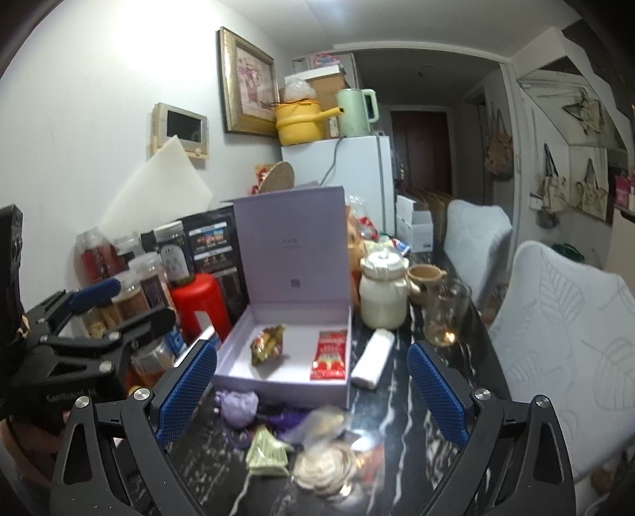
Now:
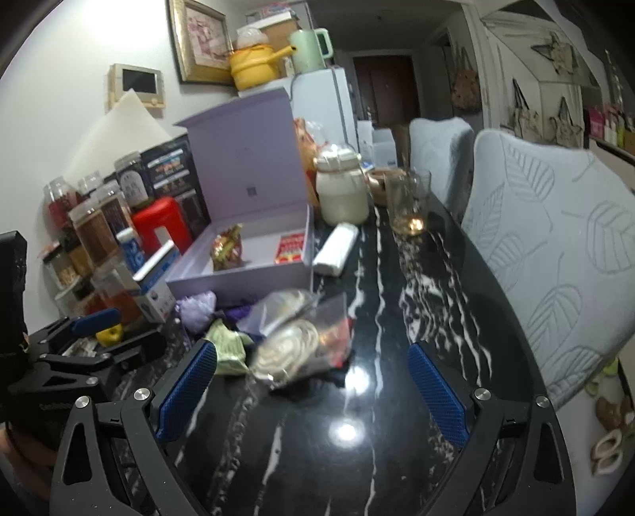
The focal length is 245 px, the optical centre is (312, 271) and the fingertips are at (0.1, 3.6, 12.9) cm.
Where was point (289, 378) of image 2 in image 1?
[329, 492]
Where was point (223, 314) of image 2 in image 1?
[265, 419]
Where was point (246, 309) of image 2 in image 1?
[288, 417]
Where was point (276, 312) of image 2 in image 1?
[318, 430]
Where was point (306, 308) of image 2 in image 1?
[346, 432]
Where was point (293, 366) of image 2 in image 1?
[333, 484]
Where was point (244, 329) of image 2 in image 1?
[288, 440]
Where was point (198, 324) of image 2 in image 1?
[240, 422]
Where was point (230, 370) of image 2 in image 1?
[272, 472]
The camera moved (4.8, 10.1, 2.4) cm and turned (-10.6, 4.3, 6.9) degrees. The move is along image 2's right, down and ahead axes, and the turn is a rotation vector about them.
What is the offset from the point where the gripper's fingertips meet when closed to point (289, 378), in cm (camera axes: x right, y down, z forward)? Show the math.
In image 1: (329, 492)
Lens distortion: too large to triangulate
Depth ~ 19.7 cm
Right of the camera ~ -2.0 cm
Down from the camera ~ 9.3 cm
Offset = (right, down, depth) - fingertips = (-2.0, 9.3, 19.7) - (0.1, 3.6, 12.9) = (-2.1, 5.7, 6.8) cm
Between the fingers? no
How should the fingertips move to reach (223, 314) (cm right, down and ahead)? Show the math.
In image 1: (265, 419)
Lens distortion: too large to triangulate
Depth ~ 30.0 cm
Right of the camera ~ -11.6 cm
Down from the camera ~ 5.6 cm
Offset = (right, down, depth) - fingertips = (-11.6, 5.6, 30.0) - (0.1, 3.6, 12.9) = (-11.7, 2.0, 17.1) cm
Between the fingers? no
